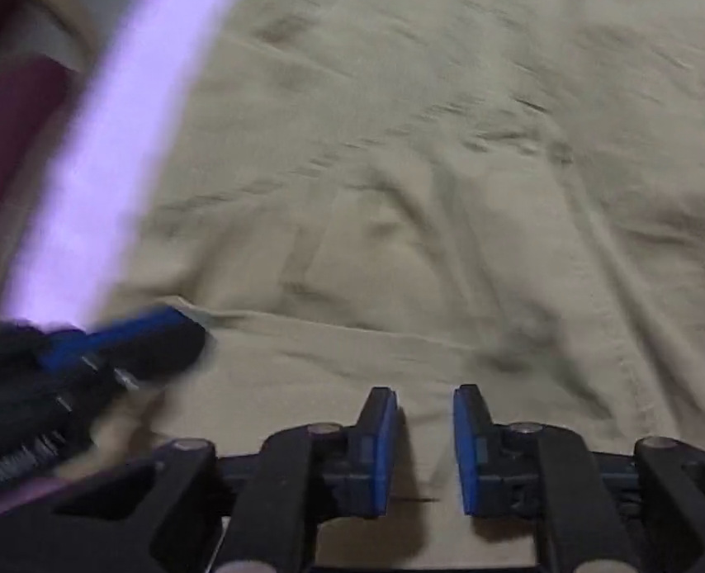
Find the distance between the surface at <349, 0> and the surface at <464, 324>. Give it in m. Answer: Roughly 0.173 m.
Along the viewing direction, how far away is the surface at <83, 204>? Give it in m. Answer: 0.385 m, roughly.
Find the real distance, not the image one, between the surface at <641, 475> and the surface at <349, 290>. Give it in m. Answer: Straight line: 0.124 m.
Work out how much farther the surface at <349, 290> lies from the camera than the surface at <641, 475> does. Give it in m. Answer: 0.112 m more distance.
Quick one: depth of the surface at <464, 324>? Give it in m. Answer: The surface at <464, 324> sits about 0.164 m away.
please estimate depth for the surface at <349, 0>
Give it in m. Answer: The camera is 0.259 m from the surface at <349, 0>.
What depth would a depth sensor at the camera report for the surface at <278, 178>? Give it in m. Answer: It's roughly 0.235 m from the lens.
